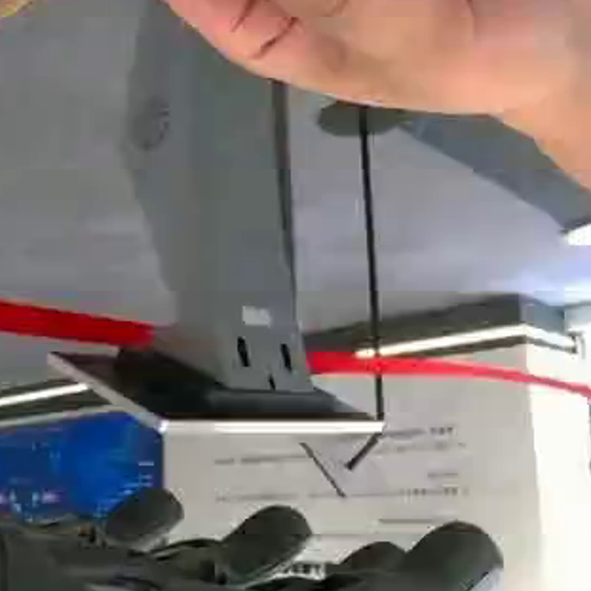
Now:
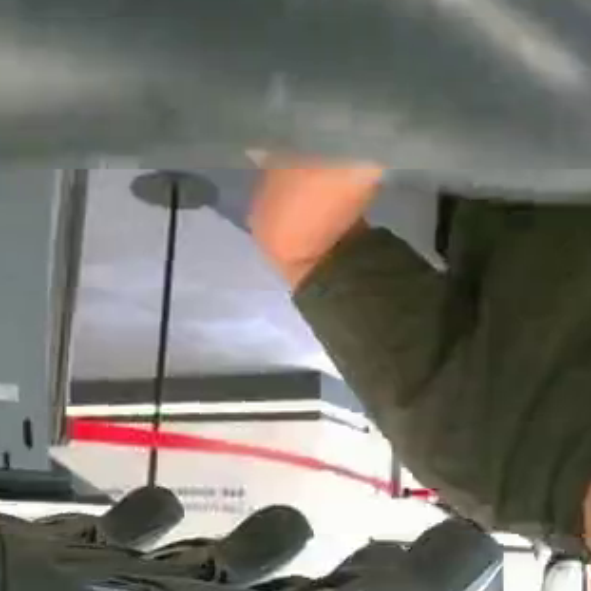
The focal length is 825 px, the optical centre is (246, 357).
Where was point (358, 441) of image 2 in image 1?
[569, 360]
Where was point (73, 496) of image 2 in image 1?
[337, 416]
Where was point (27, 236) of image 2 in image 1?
[255, 162]
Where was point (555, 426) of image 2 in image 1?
out of view
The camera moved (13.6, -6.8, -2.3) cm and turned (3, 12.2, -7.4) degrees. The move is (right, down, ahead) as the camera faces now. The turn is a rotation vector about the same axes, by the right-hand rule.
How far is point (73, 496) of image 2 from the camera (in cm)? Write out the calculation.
Same point in image 1: (337, 416)
Lens distortion: small
Without the rotation = (337, 416) rotated by (-3, -12.2, 7.4) degrees = (150, 460)
Shift in x = 150 - 73 = 77 px
Pixels from centre = 150 - 246 = -96 px
Depth = (focal length × move right - pixels from centre × move ahead) / shift = (825 × 13.6 - (-96) × (-2.3)) / 77 = (11220 - 220.8) / 77 = 10999.2 / 77 = 142.8 cm
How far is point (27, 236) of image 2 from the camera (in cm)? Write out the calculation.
Same point in image 1: (255, 162)
Lens distortion: small
Without the rotation = (255, 162) rotated by (-3, -12.2, 7.4) degrees = (101, 196)
Shift in x = 101 - 27 = 74 px
Pixels from centre = 101 - 246 = -145 px
Depth = (focal length × move right - pixels from centre × move ahead) / shift = (825 × 13.6 - (-145) × (-2.3)) / 74 = (11220 - 333.5) / 74 = 10886.5 / 74 = 147.1 cm
